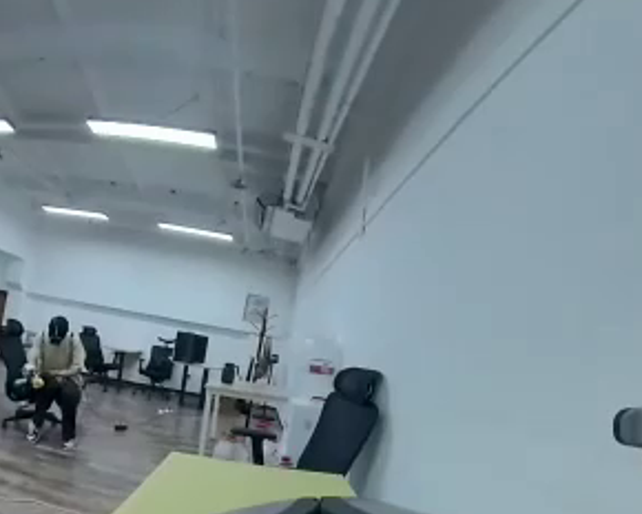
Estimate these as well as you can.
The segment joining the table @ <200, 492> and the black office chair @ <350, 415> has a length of 0.87 m.
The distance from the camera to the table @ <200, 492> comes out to 0.67 m.
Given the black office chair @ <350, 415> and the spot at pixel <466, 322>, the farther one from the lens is the black office chair @ <350, 415>.
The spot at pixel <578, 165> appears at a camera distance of 0.68 m.
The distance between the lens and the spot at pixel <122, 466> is 2.12 m.
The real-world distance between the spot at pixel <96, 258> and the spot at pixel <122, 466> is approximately 4.08 m.
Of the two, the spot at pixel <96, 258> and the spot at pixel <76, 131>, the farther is the spot at pixel <96, 258>.
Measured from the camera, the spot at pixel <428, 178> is 1.53 m away.
